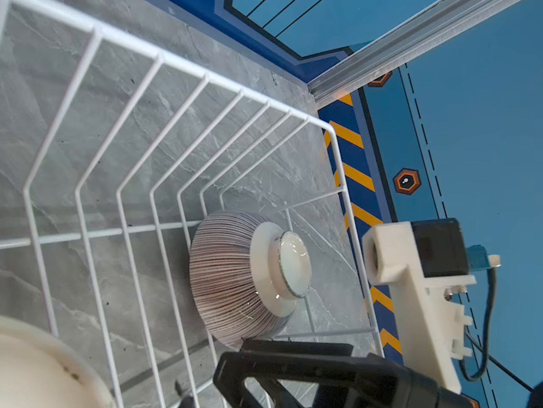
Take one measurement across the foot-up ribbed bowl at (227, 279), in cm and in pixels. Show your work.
Actual size: about 9.2 cm
Edge pixels: (190, 279), (310, 279)
Size in pixels = 310 - 190 = 120 px
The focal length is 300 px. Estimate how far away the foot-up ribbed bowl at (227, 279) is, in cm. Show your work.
Depth = focal length * actual size / size in pixels = 300 * 9.2 / 120 = 23.0 cm
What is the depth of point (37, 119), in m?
0.19
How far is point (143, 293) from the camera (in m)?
0.22
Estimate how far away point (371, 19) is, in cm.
47.3
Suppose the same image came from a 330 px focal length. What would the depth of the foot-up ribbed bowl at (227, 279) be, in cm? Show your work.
Depth = focal length * actual size / size in pixels = 330 * 9.2 / 120 = 25.3 cm
